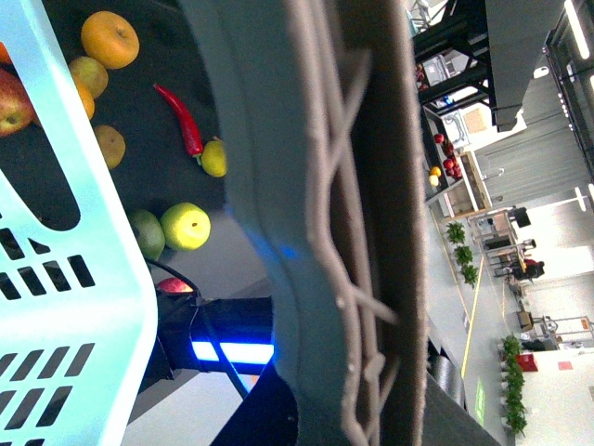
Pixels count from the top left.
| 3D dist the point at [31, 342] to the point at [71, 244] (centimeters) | 7.8 |
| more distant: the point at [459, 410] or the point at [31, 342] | point at [31, 342] |
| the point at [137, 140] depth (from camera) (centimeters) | 59.3 |
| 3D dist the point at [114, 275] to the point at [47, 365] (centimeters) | 7.1 |
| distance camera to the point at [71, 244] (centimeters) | 22.0 |
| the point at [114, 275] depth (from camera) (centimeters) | 22.3 |
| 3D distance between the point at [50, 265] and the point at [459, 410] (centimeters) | 25.0 |
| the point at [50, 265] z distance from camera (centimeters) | 23.3 |
